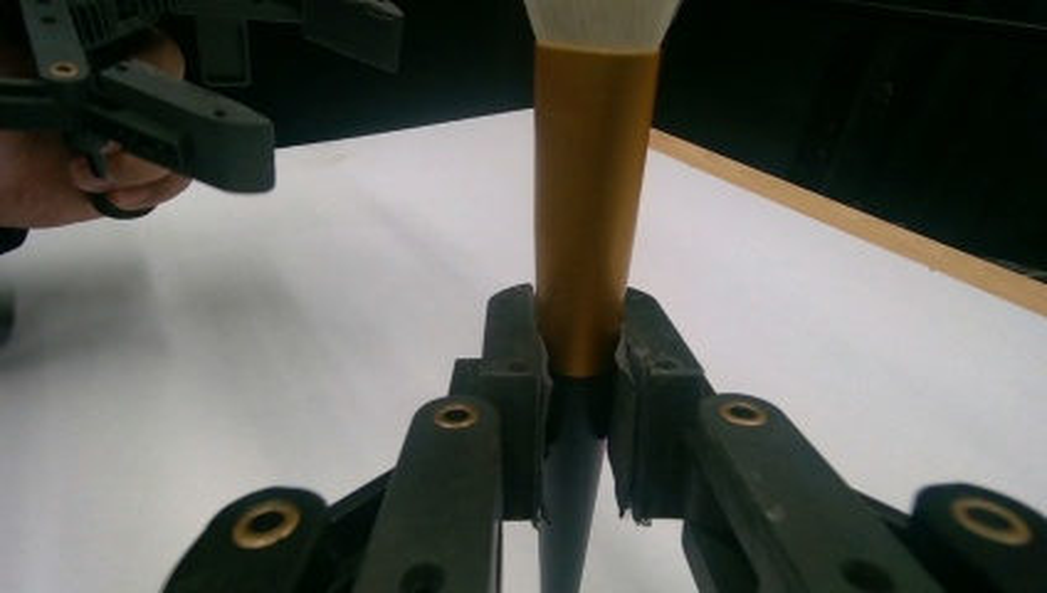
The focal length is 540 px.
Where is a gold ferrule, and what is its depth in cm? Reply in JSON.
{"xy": [593, 85], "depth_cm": 6.3}
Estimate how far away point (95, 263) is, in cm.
29.8
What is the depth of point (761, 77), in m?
1.374
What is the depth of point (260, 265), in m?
0.307
